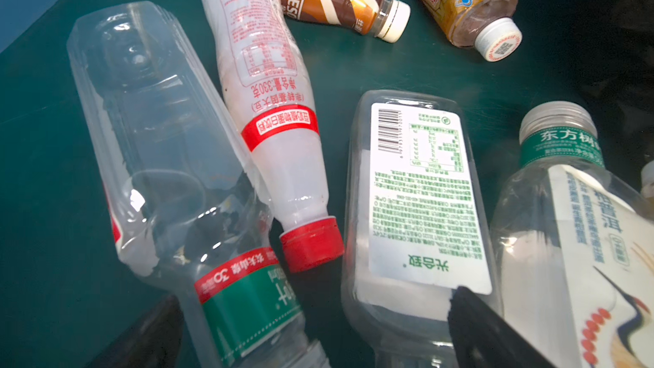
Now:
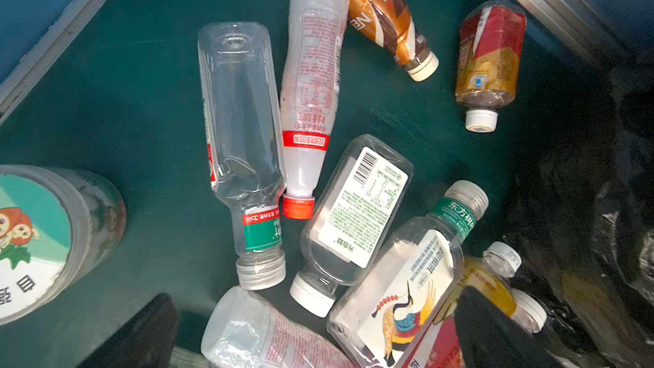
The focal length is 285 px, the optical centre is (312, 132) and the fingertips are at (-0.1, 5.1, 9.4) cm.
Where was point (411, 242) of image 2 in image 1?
[535, 213]
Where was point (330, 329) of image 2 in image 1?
out of view
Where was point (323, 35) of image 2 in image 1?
out of view
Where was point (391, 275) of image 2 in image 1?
[555, 271]
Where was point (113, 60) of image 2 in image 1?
out of view
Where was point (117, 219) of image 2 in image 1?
out of view
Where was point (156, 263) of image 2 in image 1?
out of view
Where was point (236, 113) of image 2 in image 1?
[144, 118]
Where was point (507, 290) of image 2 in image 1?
out of view
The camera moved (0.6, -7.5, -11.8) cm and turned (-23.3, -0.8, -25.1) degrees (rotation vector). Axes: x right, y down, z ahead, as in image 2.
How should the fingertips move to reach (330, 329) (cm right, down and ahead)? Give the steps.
In image 1: out of view, so can't triangulate
Depth by eye ≈ 24.5 cm
Right of the camera ≈ 1.6 cm
Down from the camera ≈ 15.7 cm
Offset = (right, down, depth) - fingertips = (1.6, 15.7, 24.5) - (-0.1, 5.1, 9.4) = (1.7, 10.6, 15.1) cm
Between the fingers? no
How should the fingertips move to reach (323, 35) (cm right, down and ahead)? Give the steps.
In image 1: out of view, so can't triangulate
Depth by eye ≈ 25.1 cm
Right of the camera ≈ 0.9 cm
Down from the camera ≈ -8.0 cm
Offset = (right, down, depth) - fingertips = (0.9, -8.0, 25.1) - (-0.1, 5.1, 9.4) = (1.0, -13.1, 15.7) cm
Between the fingers? no
